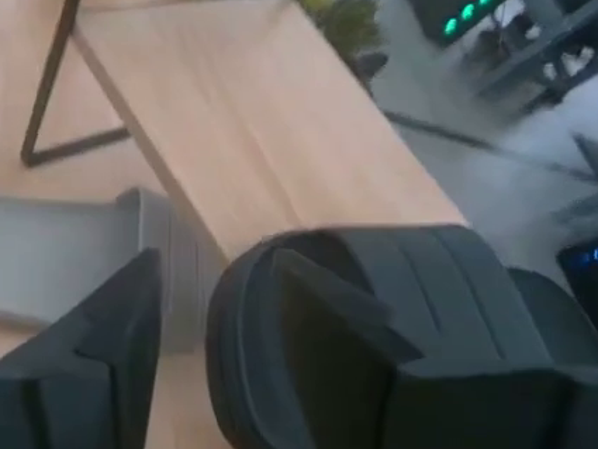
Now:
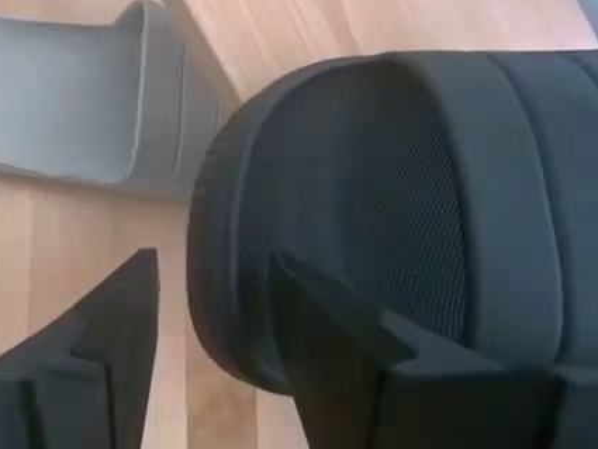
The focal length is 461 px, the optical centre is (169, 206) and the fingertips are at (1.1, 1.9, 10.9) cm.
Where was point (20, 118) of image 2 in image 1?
[37, 278]
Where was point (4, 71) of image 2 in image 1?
[27, 240]
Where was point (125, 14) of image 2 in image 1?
[122, 197]
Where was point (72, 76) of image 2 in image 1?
[80, 244]
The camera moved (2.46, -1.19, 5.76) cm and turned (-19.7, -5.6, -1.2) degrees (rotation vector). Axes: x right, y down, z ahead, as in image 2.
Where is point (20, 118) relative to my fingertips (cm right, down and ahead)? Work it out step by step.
Same point in image 1: (37, 278)
Lens distortion: small
Corrected for the turn = (37, 278) rotated by (19.7, 5.6, 1.2) degrees = (84, 116)
Shift in x = 84 - 20 = 64 px
Pixels from centre = 84 - 169 = -85 px
Depth = (focal length · move right - pixels from centre · move ahead) / shift = (461 · 2.46 - (-85) · 5.76) / 64 = (1134.06 - (-489.6)) / 64 = 1623.66 / 64 = 25.4 cm
Right of the camera = (x - centre x) · depth / focal length = (20 - 169) · 25.4 / 461 = -8.2 cm
Down from the camera = (y - centre y) · depth / focal length = (118 - 206) · 25.4 / 461 = -4.8 cm
Offset = (right, down, depth) - fingertips = (-8.2, -4.8, 25.4) - (1.1, 1.9, 10.9) = (-9.3, -6.7, 14.5) cm
Between the fingers? no
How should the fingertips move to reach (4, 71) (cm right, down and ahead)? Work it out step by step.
Same point in image 1: (27, 240)
Lens distortion: small
Corrected for the turn = (27, 240) rotated by (19.7, 5.6, 1.2) degrees = (72, 77)
Shift in x = 72 - 4 = 68 px
Pixels from centre = 72 - 169 = -97 px
Depth = (focal length · move right - pixels from centre · move ahead) / shift = (461 · 2.46 - (-97) · 5.76) / 68 = (1134.06 - (-558.72)) / 68 = 1692.78 / 68 = 24.9 cm
Right of the camera = (x - centre x) · depth / focal length = (4 - 169) · 24.9 / 461 = -8.9 cm
Down from the camera = (y - centre y) · depth / focal length = (71 - 206) · 24.9 / 461 = -7.3 cm
Offset = (right, down, depth) - fingertips = (-8.9, -7.3, 24.9) - (1.1, 1.9, 10.9) = (-10.0, -9.2, 14.0) cm
Between the fingers? no
